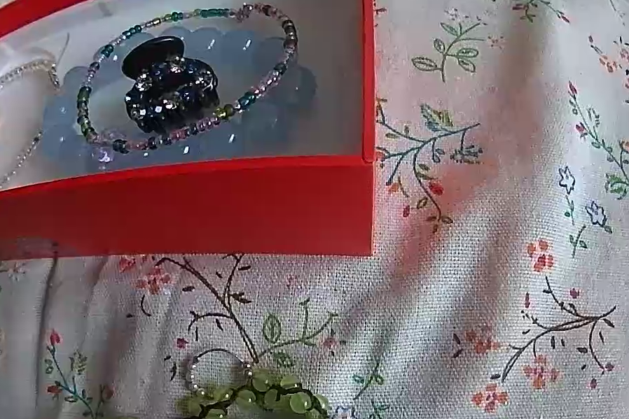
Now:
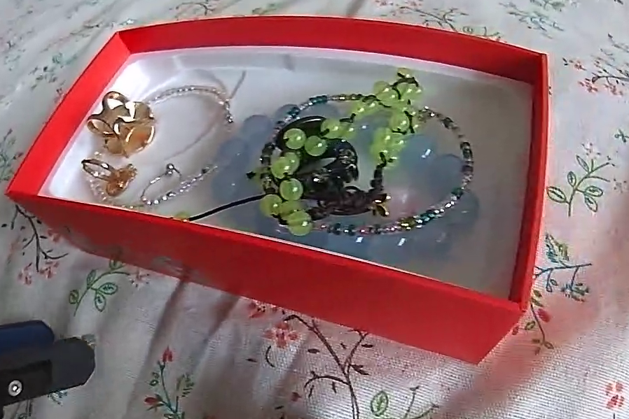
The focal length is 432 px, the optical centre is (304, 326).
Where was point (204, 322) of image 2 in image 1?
[80, 292]
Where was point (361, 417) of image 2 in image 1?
[256, 349]
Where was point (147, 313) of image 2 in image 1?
[31, 304]
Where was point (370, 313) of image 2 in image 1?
[229, 225]
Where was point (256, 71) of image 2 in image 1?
[79, 29]
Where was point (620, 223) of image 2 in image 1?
[504, 78]
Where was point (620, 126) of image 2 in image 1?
out of view
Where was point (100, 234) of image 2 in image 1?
out of view
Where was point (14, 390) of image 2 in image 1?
moved
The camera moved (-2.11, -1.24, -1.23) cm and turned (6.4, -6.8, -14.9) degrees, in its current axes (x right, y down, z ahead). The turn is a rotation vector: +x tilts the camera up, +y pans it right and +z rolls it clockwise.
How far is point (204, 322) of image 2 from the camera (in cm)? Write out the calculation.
Same point in image 1: (80, 292)
Lens distortion: too large to triangulate
Depth ≈ 16.3 cm
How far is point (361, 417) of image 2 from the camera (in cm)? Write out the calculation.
Same point in image 1: (256, 349)
Lens distortion: small
Corrected for the turn = (256, 349) rotated by (-6.4, 6.8, 14.9) degrees = (296, 390)
Disparity in x = 296 - 361 = -65 px
Pixels from centre = 296 - 304 = -8 px
Depth = (focal length × move right - pixels from centre × move ahead) / disparity = (432 × (-2.11) - (-8) × (-1.23)) / (-65) = (-911.52 - 9.84) / (-65) = -921.36 / (-65) = 14.2 cm
